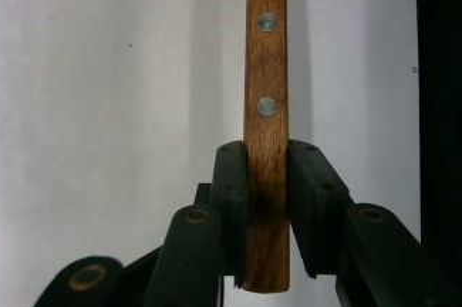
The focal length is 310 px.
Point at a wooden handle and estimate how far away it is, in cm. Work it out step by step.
Position in the image: (266, 76)
Opposite edges: (245, 142), (287, 142)
Size in pixels = 287 - 245 = 42 px
Real size ≈ 1.2 cm
Distance = focal length × real size / size in pixels = 310 × 1.2 / 42 = 8.9 cm
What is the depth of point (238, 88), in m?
0.156
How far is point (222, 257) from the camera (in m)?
0.061
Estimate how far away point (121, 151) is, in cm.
15.7
